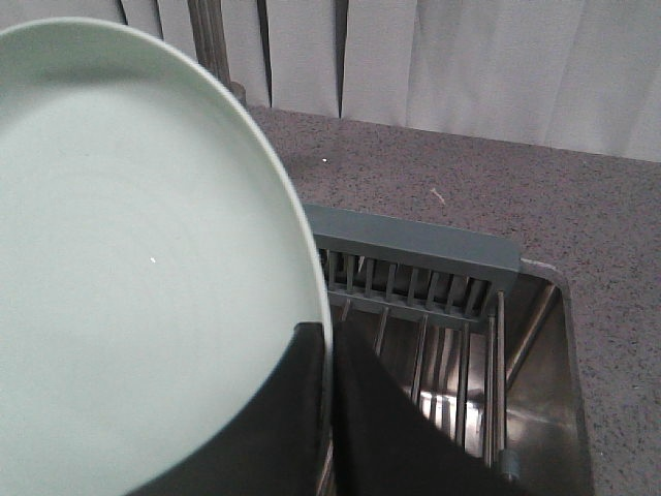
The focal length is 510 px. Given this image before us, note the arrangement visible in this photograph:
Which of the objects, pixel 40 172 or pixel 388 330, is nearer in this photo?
pixel 40 172

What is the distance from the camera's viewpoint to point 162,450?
0.150 meters

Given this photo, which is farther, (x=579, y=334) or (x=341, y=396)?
(x=579, y=334)

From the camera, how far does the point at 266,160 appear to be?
0.136 meters

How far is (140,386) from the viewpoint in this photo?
156mm

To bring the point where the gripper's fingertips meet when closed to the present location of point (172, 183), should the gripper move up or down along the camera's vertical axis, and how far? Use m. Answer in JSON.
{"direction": "up", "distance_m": 0.044}

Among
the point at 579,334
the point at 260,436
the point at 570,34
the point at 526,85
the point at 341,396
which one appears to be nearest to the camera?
the point at 260,436

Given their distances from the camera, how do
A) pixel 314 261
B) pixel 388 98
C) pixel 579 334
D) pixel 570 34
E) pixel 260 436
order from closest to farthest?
pixel 260 436 → pixel 314 261 → pixel 579 334 → pixel 570 34 → pixel 388 98

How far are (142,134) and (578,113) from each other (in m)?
0.466

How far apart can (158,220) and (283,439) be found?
0.102 m

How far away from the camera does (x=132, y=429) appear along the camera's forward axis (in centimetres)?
15.5

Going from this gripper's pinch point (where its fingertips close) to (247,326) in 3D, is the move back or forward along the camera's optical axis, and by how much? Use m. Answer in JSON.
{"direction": "forward", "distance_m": 0.025}

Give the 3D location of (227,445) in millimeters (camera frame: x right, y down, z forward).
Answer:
(-13, 29, 68)

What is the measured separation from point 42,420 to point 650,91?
52.7 cm

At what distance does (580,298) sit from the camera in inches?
14.87

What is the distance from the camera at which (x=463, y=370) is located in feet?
1.353

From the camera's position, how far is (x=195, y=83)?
0.141 metres

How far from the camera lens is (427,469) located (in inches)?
2.49

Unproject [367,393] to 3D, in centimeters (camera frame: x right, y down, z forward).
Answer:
(0.7, 2.7, 8.5)

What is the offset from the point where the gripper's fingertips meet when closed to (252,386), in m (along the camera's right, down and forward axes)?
(-0.021, 0.014, 0.022)

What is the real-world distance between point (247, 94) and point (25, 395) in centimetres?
46.1

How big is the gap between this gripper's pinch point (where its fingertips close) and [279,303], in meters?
0.027

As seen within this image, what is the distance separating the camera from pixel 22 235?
16.8cm

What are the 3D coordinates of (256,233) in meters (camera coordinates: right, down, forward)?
(-0.020, 0.001, 0.146)

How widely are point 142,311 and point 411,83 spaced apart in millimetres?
437

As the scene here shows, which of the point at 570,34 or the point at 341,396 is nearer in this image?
the point at 341,396

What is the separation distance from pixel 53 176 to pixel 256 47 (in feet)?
1.336
